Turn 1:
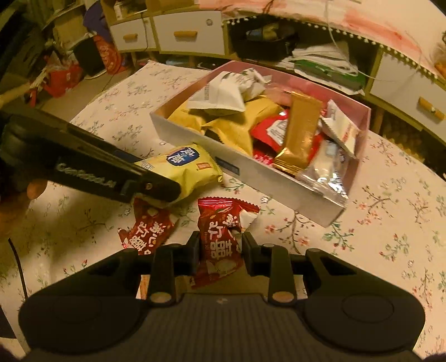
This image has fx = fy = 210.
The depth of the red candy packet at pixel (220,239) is 13 centimeters.
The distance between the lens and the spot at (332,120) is 21 centimeters.
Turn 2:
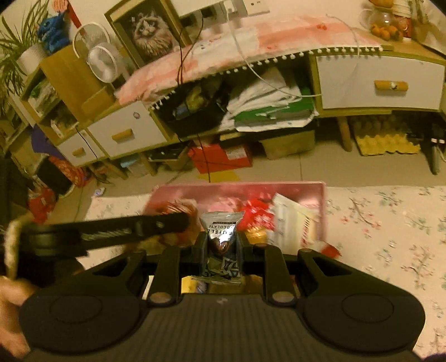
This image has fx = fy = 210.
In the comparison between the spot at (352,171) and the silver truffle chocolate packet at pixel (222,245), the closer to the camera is the silver truffle chocolate packet at pixel (222,245).
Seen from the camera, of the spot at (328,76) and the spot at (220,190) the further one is the spot at (328,76).
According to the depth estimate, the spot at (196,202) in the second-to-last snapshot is 22 centimeters from the camera.
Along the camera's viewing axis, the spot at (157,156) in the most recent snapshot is 84 centimeters out.
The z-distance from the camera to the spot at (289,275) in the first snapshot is 7 centimeters.
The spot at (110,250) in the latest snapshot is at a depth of 32 centimeters.
